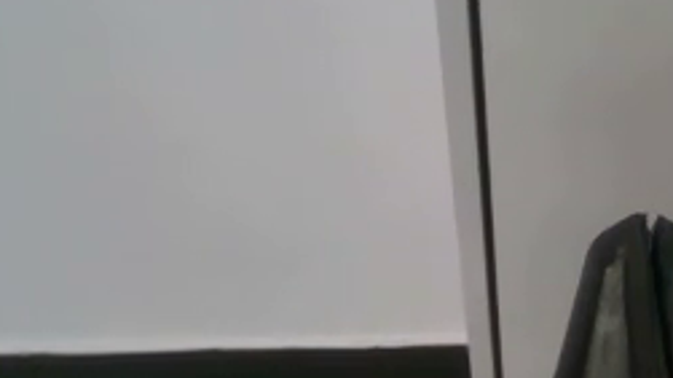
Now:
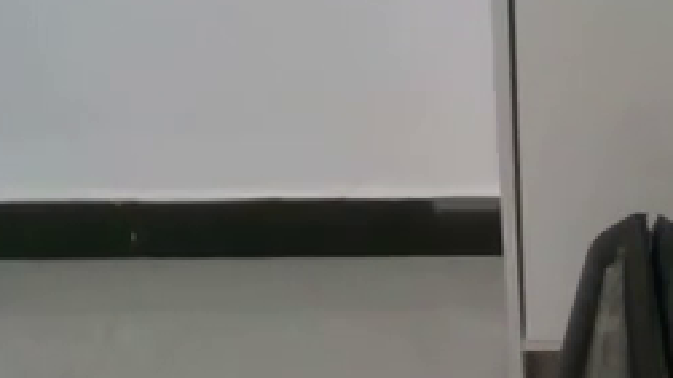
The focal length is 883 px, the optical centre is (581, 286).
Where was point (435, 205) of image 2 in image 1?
[407, 352]
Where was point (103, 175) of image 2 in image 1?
[3, 325]
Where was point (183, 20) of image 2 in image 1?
[84, 156]
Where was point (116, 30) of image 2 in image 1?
[1, 168]
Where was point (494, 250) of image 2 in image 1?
out of view
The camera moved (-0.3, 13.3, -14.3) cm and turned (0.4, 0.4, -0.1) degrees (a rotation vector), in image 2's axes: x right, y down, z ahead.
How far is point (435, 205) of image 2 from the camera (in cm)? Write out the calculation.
In image 1: (407, 352)
Lens distortion: small
With the camera's turn undone = (407, 352) rotated by (-0.4, -0.4, 0.1) degrees = (400, 358)
Disparity in y = 358 - 205 = 153 px
Pixels from centre = 358 - 286 = 72 px
Depth = (focal length * move down - pixels from centre * move ahead) / disparity = (883 * 13.3 - 72 * (-14.3)) / 153 = (11743.9 - (-1029.6)) / 153 = 12773.5 / 153 = 83.5 cm
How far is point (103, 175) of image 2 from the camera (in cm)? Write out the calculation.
In image 1: (3, 325)
Lens distortion: small
With the camera's turn undone = (3, 325) rotated by (-0.4, -0.4, 0.1) degrees = (-6, 330)
Disparity in y = 330 - 175 = 155 px
Pixels from centre = 330 - 286 = 44 px
Depth = (focal length * move down - pixels from centre * move ahead) / disparity = (883 * 13.3 - 44 * (-14.3)) / 155 = (11743.9 - (-629.2)) / 155 = 12373.1 / 155 = 79.8 cm
